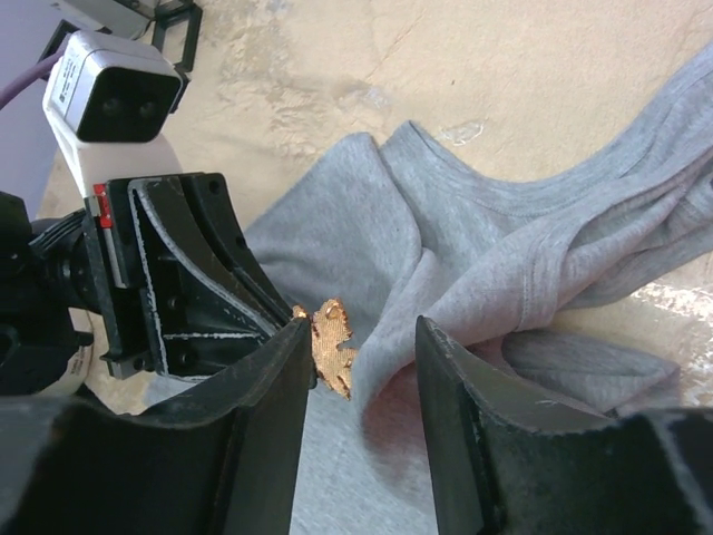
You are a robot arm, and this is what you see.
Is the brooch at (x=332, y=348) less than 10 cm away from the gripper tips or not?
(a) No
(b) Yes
b
